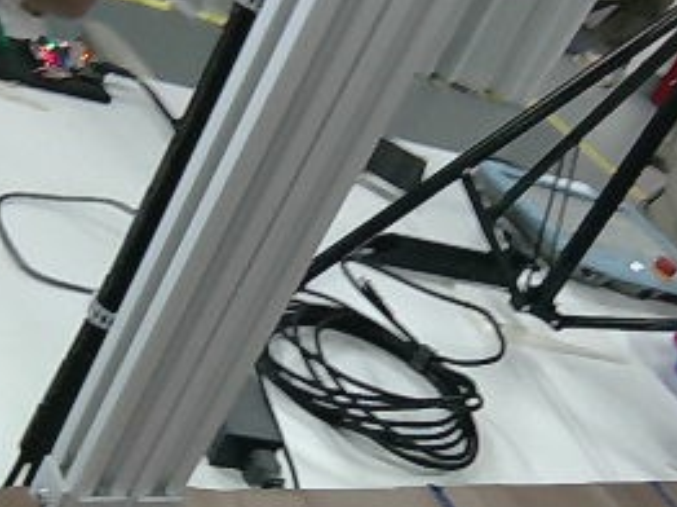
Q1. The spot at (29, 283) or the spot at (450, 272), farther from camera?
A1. The spot at (450, 272).

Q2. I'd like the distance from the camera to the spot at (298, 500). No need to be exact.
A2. 67 cm.

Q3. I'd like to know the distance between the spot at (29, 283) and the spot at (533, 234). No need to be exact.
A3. 71 cm.

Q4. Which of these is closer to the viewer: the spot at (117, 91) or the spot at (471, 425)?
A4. The spot at (471, 425).

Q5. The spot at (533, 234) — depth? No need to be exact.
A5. 141 cm.

